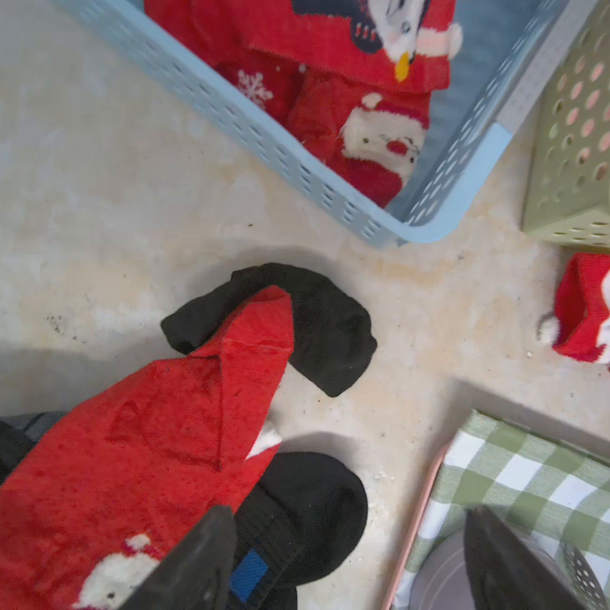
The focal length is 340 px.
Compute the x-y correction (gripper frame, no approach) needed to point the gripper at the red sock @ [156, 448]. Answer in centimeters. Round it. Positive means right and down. (-10, 5)
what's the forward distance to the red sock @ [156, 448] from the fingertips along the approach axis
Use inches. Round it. 3
